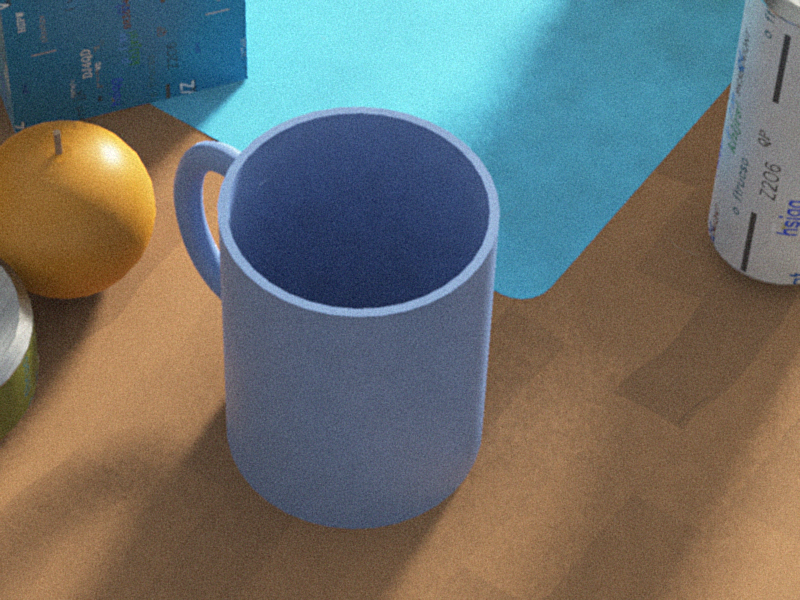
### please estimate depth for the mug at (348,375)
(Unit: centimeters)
82.4

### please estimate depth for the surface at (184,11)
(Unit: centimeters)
98.0

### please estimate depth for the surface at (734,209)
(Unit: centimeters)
94.0

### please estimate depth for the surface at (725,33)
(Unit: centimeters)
104.3

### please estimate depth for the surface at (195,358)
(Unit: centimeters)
93.2

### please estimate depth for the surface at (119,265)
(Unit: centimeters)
92.3

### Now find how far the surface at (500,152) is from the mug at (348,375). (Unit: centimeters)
19.9

